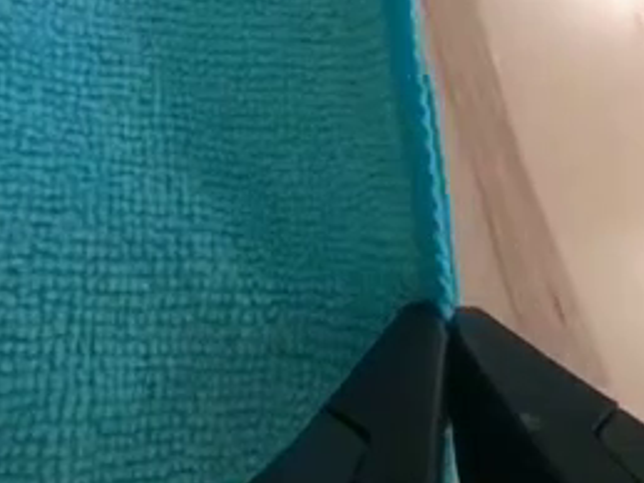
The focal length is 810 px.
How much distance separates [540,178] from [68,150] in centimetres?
8.3

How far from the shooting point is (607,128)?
0.514 feet

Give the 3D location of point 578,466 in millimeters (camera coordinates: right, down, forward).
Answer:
(21, 18, 64)

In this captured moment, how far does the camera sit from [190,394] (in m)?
0.111

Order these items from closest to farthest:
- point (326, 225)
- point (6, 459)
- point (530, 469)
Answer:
point (530, 469) → point (6, 459) → point (326, 225)

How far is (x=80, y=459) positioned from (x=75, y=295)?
0.81 inches

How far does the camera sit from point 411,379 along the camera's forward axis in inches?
3.24

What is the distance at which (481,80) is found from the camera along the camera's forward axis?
0.485ft

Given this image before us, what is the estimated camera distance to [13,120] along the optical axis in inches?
4.35

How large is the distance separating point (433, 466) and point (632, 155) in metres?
0.111

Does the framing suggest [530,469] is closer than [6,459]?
Yes

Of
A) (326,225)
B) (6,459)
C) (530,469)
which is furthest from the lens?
(326,225)

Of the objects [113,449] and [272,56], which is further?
[272,56]

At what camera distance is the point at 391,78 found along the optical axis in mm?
132

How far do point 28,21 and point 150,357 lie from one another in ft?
0.162

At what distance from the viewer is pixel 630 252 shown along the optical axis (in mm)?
151

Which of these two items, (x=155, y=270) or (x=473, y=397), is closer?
(x=473, y=397)

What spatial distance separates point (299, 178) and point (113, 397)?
0.041m

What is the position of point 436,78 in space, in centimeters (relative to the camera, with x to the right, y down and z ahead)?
(2.1, -2.9, 14.4)

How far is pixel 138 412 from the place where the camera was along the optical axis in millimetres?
108

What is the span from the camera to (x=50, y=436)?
104 mm

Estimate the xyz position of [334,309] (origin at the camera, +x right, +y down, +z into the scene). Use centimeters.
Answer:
(0.2, 1.0, 12.0)

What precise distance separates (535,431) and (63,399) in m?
0.062
